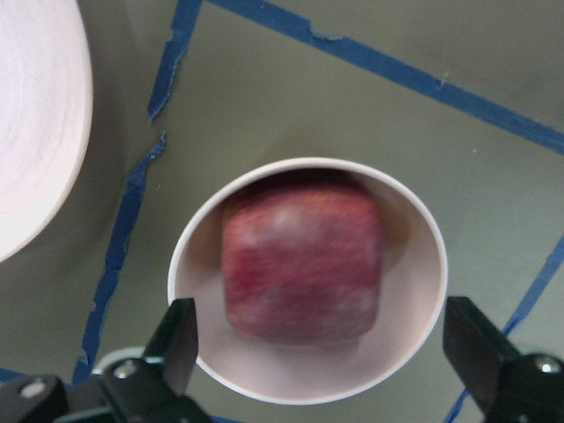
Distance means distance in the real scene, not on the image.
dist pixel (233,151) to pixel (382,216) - 8.1 centimetres.
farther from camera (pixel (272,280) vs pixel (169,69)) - Pixel (169,69).
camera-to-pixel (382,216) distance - 19.7 centimetres.
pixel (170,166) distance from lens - 20.8 centimetres.
